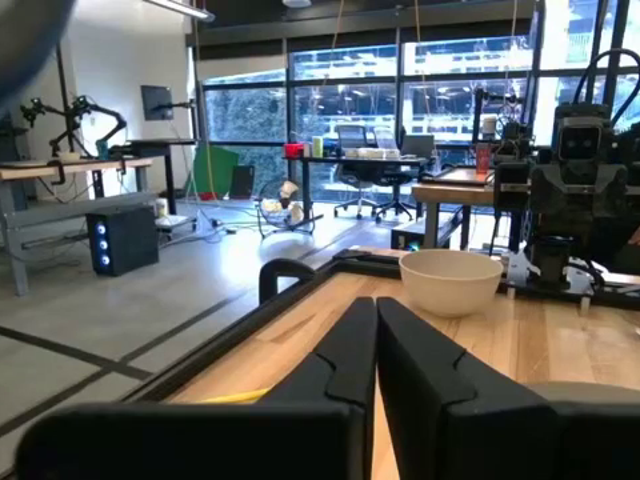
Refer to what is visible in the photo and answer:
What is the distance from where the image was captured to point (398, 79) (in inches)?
186.80

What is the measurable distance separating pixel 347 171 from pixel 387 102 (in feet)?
3.114

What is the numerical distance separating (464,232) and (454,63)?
2418mm

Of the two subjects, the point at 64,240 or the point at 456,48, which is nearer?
the point at 64,240

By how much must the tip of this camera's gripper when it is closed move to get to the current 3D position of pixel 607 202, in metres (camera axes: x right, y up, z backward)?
(0.330, 0.066, -0.391)

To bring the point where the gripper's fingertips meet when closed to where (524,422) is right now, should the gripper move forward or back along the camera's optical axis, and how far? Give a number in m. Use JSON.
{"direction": "back", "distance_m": 0.071}

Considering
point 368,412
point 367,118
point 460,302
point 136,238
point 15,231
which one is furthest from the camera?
point 367,118

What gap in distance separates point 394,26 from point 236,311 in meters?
3.596

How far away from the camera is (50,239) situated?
3537mm

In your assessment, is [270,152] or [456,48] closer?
[456,48]

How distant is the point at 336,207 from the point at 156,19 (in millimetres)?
3047

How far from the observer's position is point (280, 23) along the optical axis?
513.2cm

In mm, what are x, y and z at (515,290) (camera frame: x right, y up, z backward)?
(322, -82, -696)

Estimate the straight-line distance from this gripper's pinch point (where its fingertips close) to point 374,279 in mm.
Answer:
684

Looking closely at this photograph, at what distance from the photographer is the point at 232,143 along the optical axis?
5.711m

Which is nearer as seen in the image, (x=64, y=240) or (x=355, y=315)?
(x=355, y=315)

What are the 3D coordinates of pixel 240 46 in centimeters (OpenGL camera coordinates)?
(-97.7, 240.5, -539.8)

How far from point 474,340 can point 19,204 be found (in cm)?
396.6

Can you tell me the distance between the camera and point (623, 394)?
0.427 metres

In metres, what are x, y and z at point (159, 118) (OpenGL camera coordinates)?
(-1.567, 1.194, -4.290)

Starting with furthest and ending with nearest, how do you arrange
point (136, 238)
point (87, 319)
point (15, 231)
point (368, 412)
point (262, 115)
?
point (262, 115) > point (136, 238) > point (15, 231) > point (87, 319) > point (368, 412)

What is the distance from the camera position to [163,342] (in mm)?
2392

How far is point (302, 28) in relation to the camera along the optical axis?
5051 millimetres

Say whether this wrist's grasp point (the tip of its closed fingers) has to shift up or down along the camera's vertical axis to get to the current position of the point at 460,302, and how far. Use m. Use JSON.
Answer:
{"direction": "down", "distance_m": 0.067}

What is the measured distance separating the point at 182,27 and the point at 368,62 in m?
2.452

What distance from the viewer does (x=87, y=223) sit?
3410 millimetres

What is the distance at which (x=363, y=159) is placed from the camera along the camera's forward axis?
14.319ft
